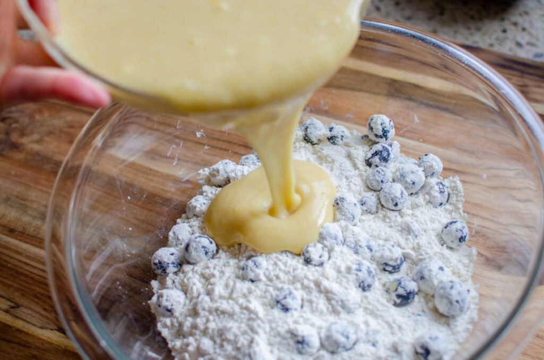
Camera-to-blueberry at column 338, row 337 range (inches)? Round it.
12 inches
